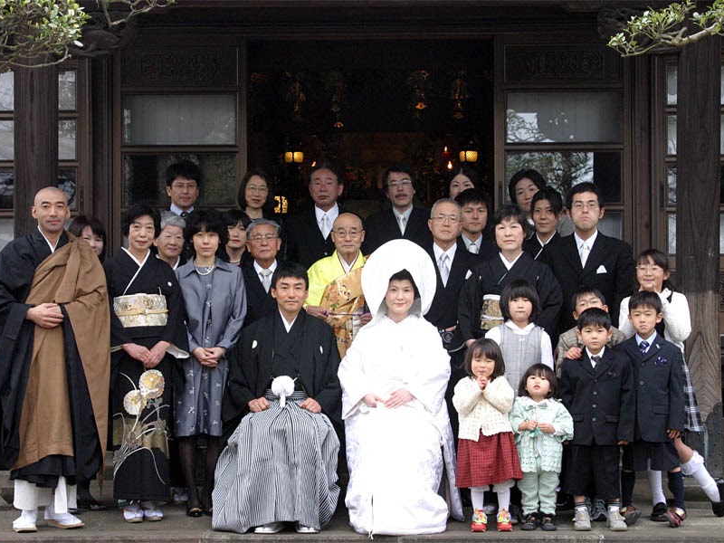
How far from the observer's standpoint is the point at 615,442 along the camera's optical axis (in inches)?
238

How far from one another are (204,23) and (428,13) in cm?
176

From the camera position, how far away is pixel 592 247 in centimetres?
691

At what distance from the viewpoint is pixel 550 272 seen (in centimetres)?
660

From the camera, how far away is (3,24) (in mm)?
5626

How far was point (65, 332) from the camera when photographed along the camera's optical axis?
6038mm

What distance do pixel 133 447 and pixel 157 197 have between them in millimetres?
2700

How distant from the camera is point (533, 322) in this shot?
20.8 feet

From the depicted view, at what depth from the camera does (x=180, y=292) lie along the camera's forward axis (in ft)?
21.0

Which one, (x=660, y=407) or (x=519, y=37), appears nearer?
(x=660, y=407)

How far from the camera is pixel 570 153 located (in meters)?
8.35

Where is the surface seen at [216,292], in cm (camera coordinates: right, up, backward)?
(-90, -13, -652)

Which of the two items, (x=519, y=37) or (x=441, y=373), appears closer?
(x=441, y=373)

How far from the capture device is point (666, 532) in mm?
5982

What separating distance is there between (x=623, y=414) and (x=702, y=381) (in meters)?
1.11

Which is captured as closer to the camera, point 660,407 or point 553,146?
point 660,407

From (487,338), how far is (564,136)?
281 centimetres

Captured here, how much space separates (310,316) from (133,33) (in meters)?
2.31

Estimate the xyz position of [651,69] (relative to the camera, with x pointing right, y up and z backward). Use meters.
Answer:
(2.26, 1.58, -8.28)

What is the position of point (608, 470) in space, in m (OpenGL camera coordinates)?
(1.41, -1.14, -6.05)

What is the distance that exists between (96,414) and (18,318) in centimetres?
70
